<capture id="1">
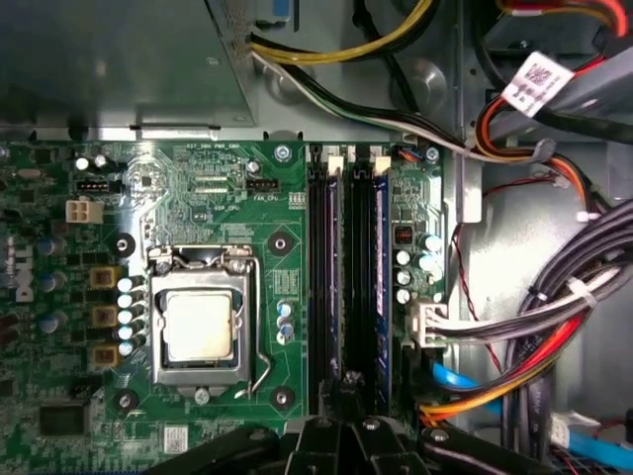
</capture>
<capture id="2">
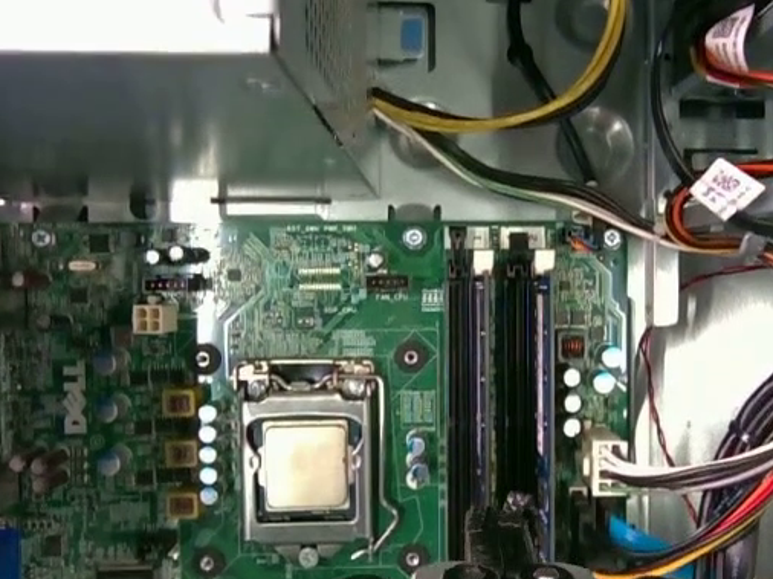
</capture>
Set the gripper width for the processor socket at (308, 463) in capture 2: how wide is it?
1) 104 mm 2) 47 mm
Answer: 2) 47 mm
